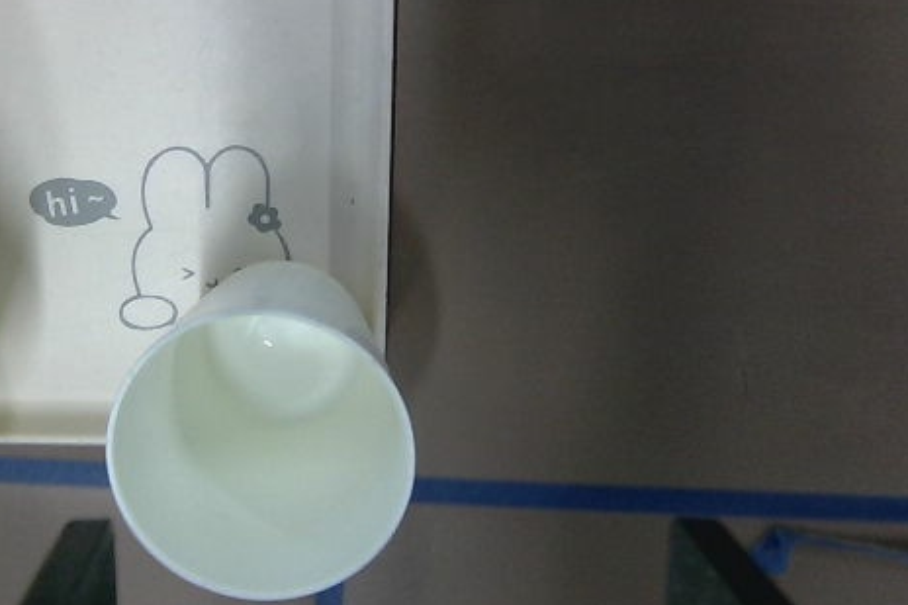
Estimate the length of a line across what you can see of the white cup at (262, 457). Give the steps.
Actual size ≈ 7.9 cm
Opposite edges: (193, 310), (324, 588)
Apparent size = √((324 - 193)² + (588 - 310)²) = 307 px
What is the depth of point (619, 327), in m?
0.31
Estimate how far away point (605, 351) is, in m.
0.31
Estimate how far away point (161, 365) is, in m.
0.25
